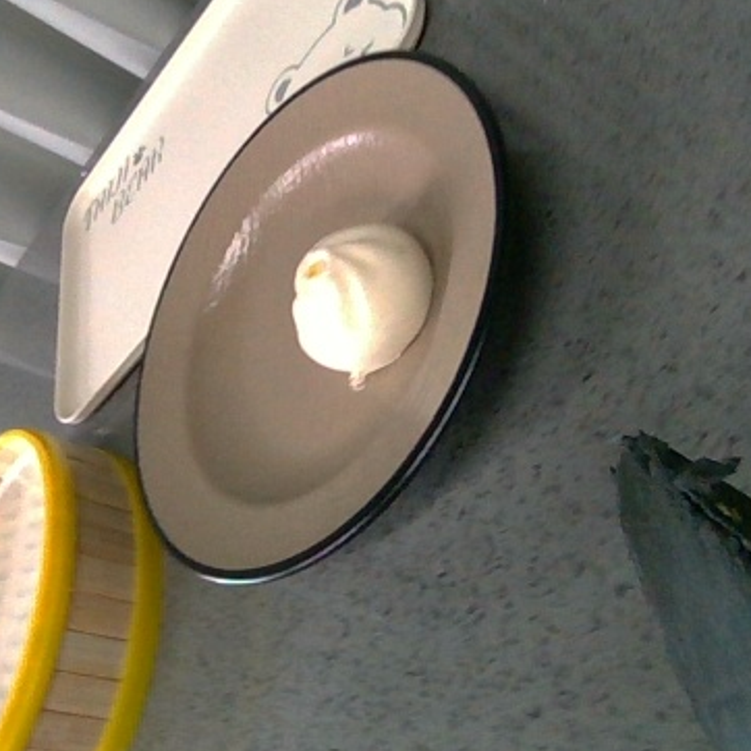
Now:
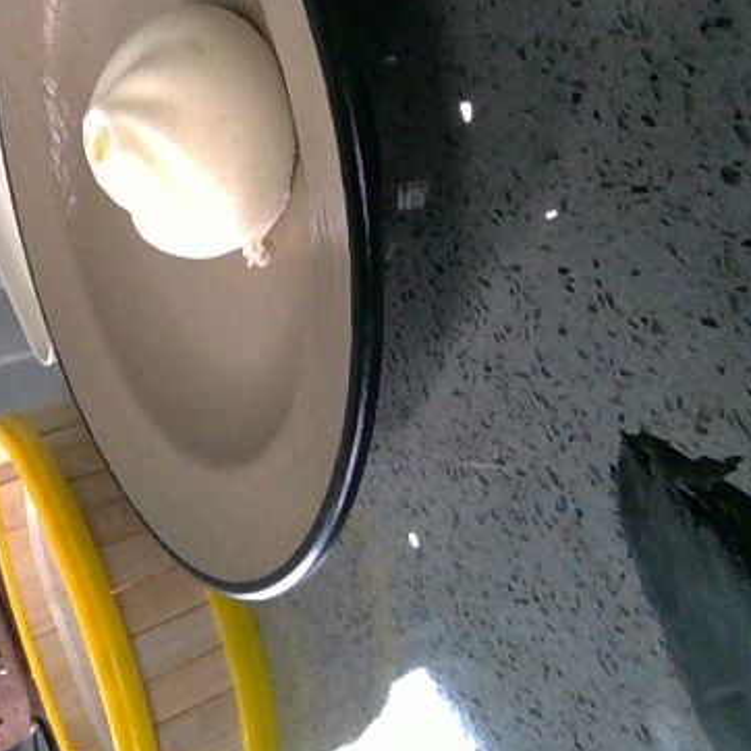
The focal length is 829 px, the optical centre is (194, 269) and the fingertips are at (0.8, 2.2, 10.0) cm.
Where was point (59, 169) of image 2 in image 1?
[216, 279]
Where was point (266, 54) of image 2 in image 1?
[429, 274]
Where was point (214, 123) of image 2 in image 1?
[393, 291]
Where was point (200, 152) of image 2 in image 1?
[376, 302]
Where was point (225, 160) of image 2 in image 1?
[385, 314]
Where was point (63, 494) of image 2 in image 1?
[69, 502]
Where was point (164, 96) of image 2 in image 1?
[372, 264]
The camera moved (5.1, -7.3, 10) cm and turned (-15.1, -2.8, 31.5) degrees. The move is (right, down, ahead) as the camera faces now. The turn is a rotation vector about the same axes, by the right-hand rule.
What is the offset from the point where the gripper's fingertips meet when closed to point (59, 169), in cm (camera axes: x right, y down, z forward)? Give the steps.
Match in image 1: (216, 279)
Lens distortion: small
With the camera's turn undone = (216, 279) rotated by (15.1, 2.8, -31.5) degrees = (198, 42)
Disparity in x = 198 - 59 = 139 px
Pixels from centre = 198 - 194 = 4 px
Depth = (focal length · move right - pixels from centre · move ahead) / disparity = (829 · 5.1 - 4 · 10) / 139 = (4227.9 - 40) / 139 = 4187.9 / 139 = 30.1 cm
Right of the camera = (x - centre x) · depth / focal length = (59 - 194) · 30.1 / 829 = -4.9 cm
Down from the camera = (y - centre y) · depth / focal length = (169 - 269) · 30.1 / 829 = -3.6 cm
Offset = (right, down, depth) - fingertips = (-4.9, -3.6, 30.1) - (0.8, 2.2, 10.0) = (-5.7, -5.8, 20.1) cm
Is that point where the fingertips would close? no
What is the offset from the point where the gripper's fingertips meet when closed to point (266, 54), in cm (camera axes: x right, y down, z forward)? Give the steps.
Match in image 1: (429, 274)
Lens distortion: small
With the camera's turn undone = (429, 274) rotated by (15.1, 2.8, -31.5) degrees = (390, -86)
Disparity in y = -86 - 54 = -140 px
Pixels from centre = -86 - 269 = -355 px
Depth = (focal length · move down - pixels from centre · move ahead) / disparity = (829 · (-7.3) - (-355) · 10) / (-140) = (-6051.7 - (-3550)) / (-140) = -2501.7 / (-140) = 17.9 cm
Right of the camera = (x - centre x) · depth / focal length = (266 - 194) · 17.9 / 829 = 1.6 cm
Down from the camera = (y - centre y) · depth / focal length = (54 - 269) · 17.9 / 829 = -4.6 cm
Offset = (right, down, depth) - fingertips = (1.6, -4.6, 17.9) - (0.8, 2.2, 10.0) = (0.8, -6.8, 7.9) cm
Is that point where the fingertips would close? no
